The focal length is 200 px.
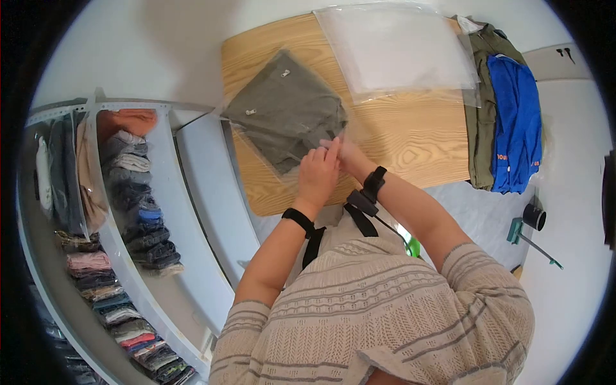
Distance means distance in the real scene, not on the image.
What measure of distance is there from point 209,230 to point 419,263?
4.533 feet

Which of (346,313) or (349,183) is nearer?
(346,313)

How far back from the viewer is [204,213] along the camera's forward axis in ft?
3.948

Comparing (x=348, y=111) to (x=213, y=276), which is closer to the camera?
(x=348, y=111)

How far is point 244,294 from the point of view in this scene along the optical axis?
28.4 centimetres

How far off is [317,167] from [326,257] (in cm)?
17.0

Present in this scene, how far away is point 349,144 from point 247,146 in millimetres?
266

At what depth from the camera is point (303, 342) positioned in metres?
0.169

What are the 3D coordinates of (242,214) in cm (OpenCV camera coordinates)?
(-47.5, 9.2, 117.2)

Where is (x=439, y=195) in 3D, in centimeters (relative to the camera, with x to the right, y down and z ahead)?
(85.3, -3.0, 121.0)

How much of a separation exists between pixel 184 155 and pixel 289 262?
1214 mm

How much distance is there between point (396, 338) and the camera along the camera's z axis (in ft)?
0.471

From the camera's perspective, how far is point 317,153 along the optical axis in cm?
38.2

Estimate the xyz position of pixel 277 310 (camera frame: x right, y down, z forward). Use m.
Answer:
(-0.051, 0.140, 0.219)

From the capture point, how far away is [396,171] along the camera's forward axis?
1.689 ft

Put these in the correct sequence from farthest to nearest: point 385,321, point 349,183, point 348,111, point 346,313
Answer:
1. point 349,183
2. point 348,111
3. point 346,313
4. point 385,321

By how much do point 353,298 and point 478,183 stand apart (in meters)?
0.600

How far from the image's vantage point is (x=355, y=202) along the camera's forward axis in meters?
0.413

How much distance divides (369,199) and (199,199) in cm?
119.6

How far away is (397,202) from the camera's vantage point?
0.352 metres

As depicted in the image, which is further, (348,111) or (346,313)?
(348,111)

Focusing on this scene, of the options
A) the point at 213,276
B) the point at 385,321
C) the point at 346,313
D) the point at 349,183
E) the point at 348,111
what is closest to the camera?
the point at 385,321

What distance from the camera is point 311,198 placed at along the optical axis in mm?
386
